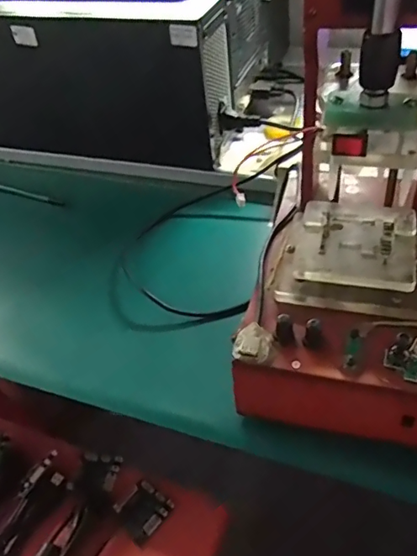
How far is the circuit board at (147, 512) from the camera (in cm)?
61.2
